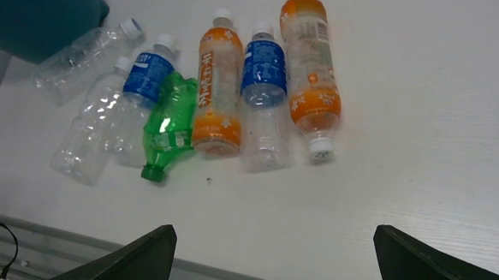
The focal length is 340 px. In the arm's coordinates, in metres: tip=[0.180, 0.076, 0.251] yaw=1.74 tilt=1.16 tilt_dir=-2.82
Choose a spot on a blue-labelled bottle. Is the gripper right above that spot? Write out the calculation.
Blue-labelled bottle: at (265, 151)
Going straight down, the gripper lands at: (351, 262)
Offset right in the picture ≈ -0.102 m
Offset up in the picture ≈ 0.148 m
Picture right, in the arm's axes = (cos(yaw), sin(yaw)) = (cos(1.74), sin(1.74)) = (-0.168, 0.986)
Picture up, in the arm's axes = (-sin(yaw), cos(yaw)) = (-0.986, -0.168)
Move = offset right · picture right + offset up · picture up = -0.102 · (-0.168, 0.986) + 0.148 · (-0.986, -0.168) = (-0.129, -0.125) m
Goal = tip + move = (0.180, 0.076) + (-0.129, -0.125) = (0.051, -0.049) m
Distance to move = √((-0.129)² + (-0.125)²) = 0.180 m
Lined up (within 0.02 m)? 0.180 ≥ 0.02, so no
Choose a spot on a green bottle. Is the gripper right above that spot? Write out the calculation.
Green bottle: at (168, 129)
Going straight down, the gripper lands at: (351, 262)
Offset right in the picture ≈ -0.226 m
Offset up in the picture ≈ 0.180 m
Picture right, in the arm's axes = (cos(yaw), sin(yaw)) = (cos(1.74), sin(1.74)) = (-0.168, 0.986)
Picture up, in the arm's axes = (-sin(yaw), cos(yaw)) = (-0.986, -0.168)
Move = offset right · picture right + offset up · picture up = -0.226 · (-0.168, 0.986) + 0.180 · (-0.986, -0.168) = (-0.140, -0.253) m
Goal = tip + move = (0.180, 0.076) + (-0.140, -0.253) = (0.040, -0.177) m
Distance to move = √((-0.140)² + (-0.253)²) = 0.289 m
Lined up (within 0.02 m)? 0.289 ≥ 0.02, so no
